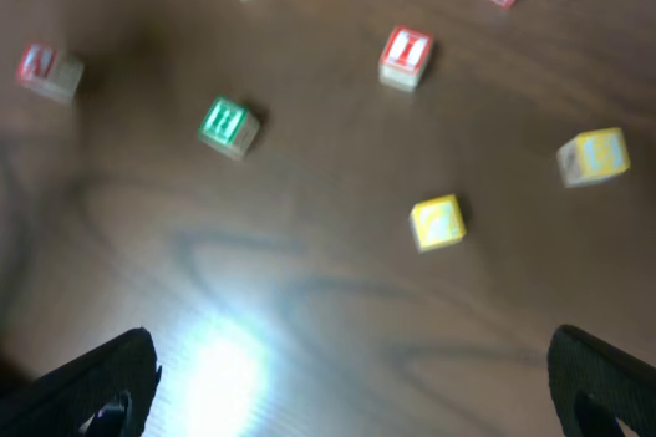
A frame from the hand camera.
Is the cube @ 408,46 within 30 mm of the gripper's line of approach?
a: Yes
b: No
b
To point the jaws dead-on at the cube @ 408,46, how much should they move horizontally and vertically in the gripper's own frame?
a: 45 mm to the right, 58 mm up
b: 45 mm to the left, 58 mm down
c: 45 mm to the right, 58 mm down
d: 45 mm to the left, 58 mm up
a
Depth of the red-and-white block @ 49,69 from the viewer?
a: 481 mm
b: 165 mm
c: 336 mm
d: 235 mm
c
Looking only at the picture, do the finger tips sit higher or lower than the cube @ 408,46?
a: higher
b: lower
b
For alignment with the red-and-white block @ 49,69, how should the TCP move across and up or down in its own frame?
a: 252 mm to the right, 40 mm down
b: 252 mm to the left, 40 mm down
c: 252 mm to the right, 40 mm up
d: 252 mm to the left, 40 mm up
d
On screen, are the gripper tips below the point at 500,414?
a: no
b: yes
a
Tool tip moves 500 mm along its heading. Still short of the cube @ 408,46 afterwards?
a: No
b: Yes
a
